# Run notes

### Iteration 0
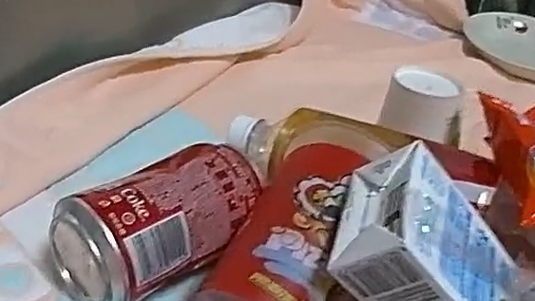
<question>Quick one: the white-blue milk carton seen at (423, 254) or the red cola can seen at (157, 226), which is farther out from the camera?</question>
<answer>the red cola can</answer>

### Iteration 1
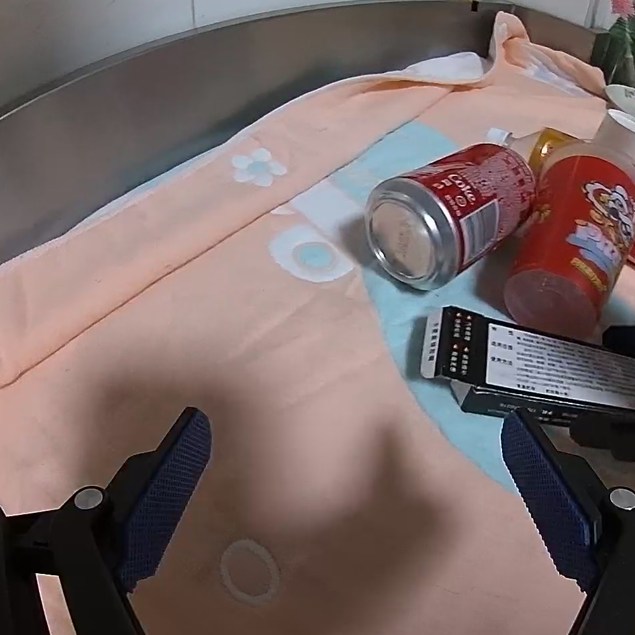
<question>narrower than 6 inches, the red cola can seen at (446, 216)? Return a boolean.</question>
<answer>true</answer>
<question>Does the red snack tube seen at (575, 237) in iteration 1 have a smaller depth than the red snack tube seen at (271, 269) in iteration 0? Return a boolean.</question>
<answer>true</answer>
